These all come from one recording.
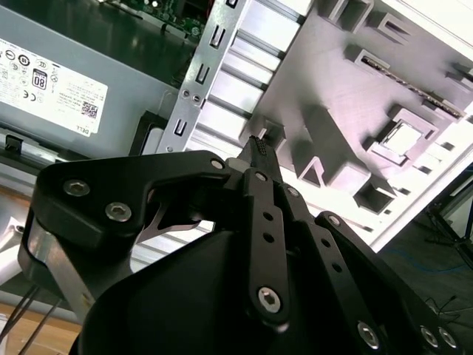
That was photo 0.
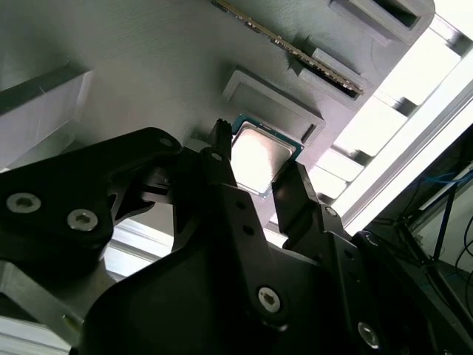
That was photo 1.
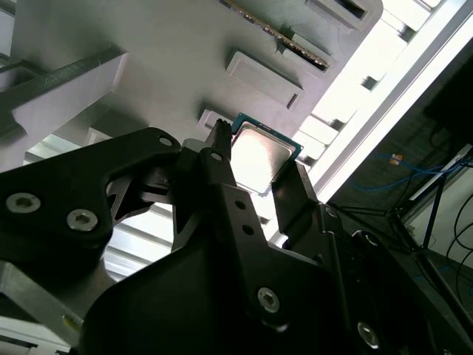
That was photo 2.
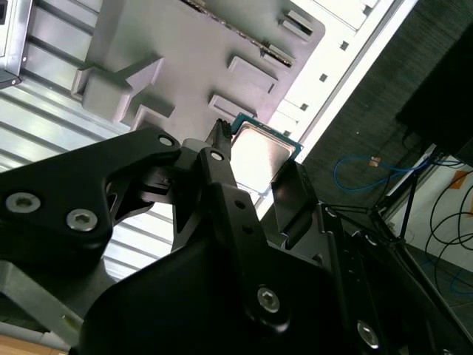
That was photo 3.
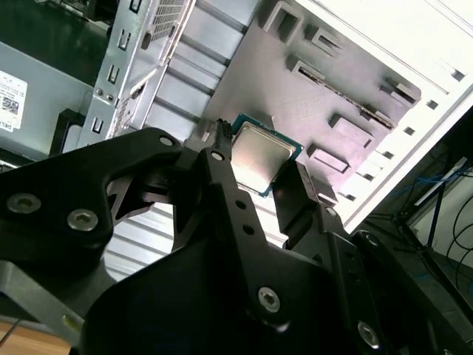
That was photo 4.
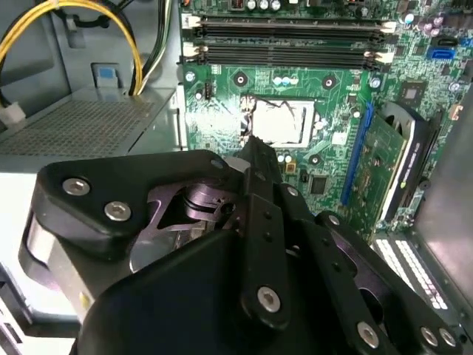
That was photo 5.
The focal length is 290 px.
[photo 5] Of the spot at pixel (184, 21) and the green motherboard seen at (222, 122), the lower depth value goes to the spot at pixel (184, 21).
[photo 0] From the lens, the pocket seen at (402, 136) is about 0.350 metres away.
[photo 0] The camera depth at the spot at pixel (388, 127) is 0.353 metres.
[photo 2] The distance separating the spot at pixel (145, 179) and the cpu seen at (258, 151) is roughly 0.065 metres.
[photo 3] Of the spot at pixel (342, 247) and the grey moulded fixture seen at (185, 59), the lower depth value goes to the spot at pixel (342, 247).
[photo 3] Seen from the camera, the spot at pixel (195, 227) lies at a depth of 0.098 metres.
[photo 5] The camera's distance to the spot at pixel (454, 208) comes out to 0.272 metres.
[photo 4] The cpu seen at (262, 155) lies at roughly 0.156 metres from the camera.
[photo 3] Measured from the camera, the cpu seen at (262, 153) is 0.161 metres away.
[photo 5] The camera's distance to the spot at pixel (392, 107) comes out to 0.222 metres.
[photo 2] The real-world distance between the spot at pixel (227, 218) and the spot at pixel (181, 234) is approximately 0.030 metres.
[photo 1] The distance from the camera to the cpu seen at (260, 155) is 0.153 metres.
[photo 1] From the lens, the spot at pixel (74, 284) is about 0.065 metres away.
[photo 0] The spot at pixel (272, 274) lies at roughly 0.073 metres from the camera.
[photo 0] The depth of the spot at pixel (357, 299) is 0.076 metres.
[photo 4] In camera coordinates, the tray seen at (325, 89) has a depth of 0.346 metres.
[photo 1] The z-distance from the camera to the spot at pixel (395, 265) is 0.104 metres.
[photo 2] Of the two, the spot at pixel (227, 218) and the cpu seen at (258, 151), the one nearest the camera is the spot at pixel (227, 218).
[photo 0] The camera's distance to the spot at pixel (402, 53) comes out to 0.312 metres.
